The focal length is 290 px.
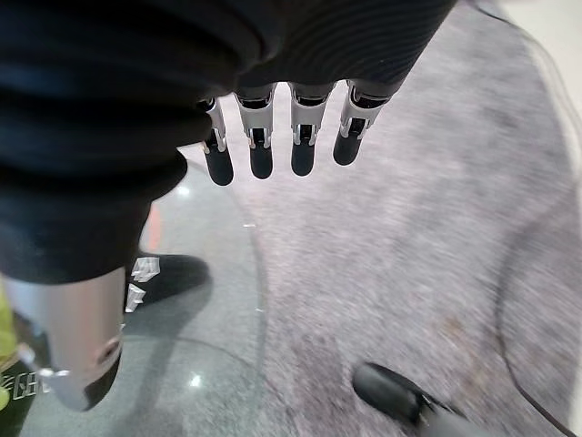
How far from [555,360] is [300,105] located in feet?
2.233

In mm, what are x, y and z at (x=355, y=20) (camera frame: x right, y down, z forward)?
(16, -44, 60)

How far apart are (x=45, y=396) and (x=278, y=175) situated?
606 mm

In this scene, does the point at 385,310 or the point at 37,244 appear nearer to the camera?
the point at 37,244

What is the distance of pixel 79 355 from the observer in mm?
62

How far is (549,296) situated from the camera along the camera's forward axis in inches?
21.71

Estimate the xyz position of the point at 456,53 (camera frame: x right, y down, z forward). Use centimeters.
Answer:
(52.7, -52.5, 84.8)

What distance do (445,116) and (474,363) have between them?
0.590 m

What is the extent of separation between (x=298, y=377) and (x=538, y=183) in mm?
675

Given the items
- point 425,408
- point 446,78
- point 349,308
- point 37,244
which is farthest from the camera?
point 446,78

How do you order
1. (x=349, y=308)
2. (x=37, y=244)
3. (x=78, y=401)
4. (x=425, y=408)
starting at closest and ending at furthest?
(x=37, y=244)
(x=78, y=401)
(x=425, y=408)
(x=349, y=308)

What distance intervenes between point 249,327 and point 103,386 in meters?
0.530

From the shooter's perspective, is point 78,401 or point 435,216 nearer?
point 78,401

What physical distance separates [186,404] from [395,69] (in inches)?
25.39

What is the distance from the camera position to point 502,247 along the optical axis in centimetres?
59.9

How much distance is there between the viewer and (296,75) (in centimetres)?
7.9

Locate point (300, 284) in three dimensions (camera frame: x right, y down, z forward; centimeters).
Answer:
(5.1, 11.2, 62.4)

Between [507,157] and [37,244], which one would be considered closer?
[37,244]

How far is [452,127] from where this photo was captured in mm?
740

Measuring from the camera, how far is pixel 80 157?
43 millimetres

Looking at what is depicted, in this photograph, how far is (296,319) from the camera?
0.598 m

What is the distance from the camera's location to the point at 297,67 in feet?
0.246

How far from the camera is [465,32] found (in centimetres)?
88.0
